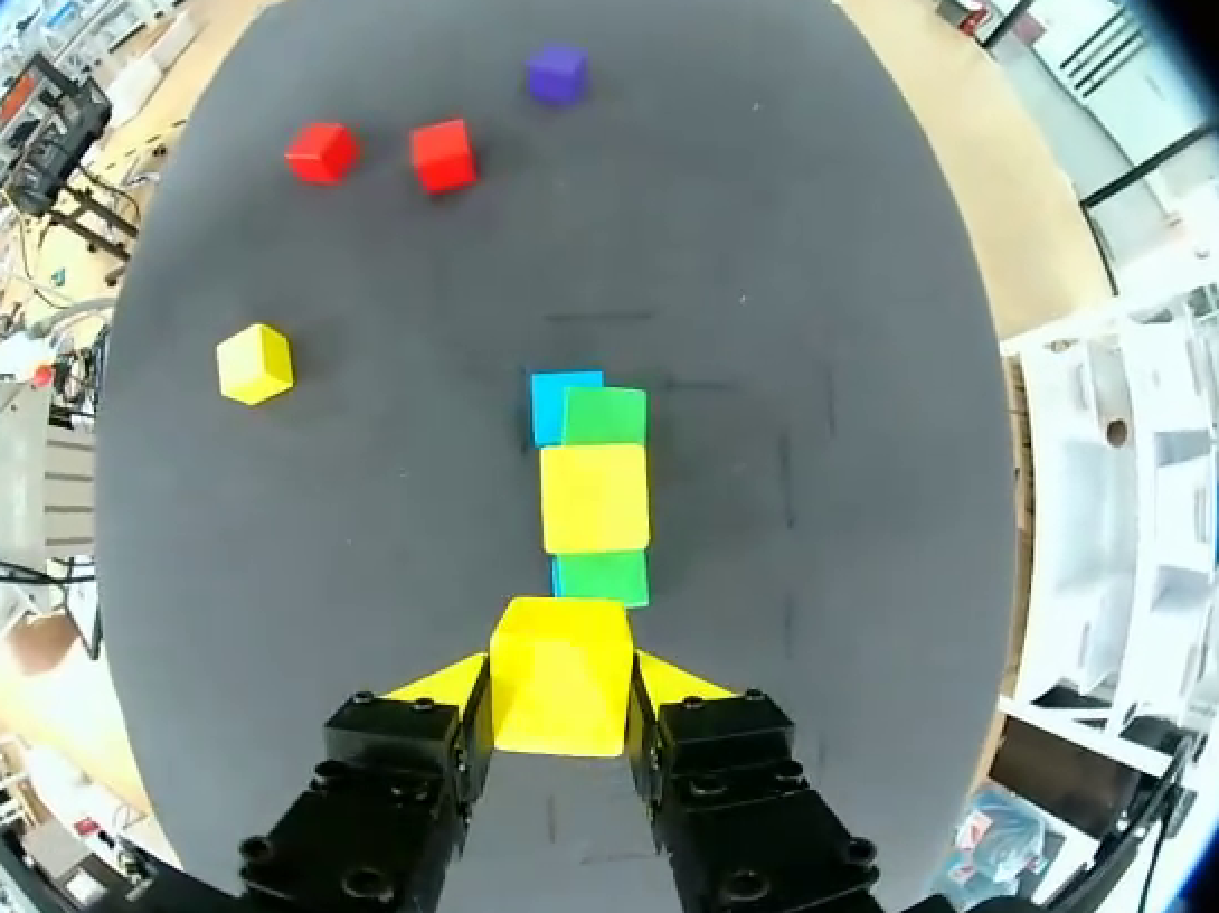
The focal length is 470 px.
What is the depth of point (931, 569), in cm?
22.4
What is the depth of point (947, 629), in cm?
22.3
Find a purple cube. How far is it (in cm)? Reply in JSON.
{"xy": [549, 88], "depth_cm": 21.7}
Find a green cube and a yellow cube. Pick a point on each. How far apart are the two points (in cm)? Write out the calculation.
Green cube: at (602, 415), depth ≈ 16.3 cm
Yellow cube: at (593, 482), depth ≈ 13.2 cm
Gap across the image ≈ 2.4 cm
Depth gap = 16.3 − 13.2 = 3.1 cm
Total distance = √(gap across the image² + depth gap²) = √(2.4² + 3.1²) = 3.9 cm
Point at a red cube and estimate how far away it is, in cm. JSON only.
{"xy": [443, 166], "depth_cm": 20.5}
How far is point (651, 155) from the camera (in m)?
0.23
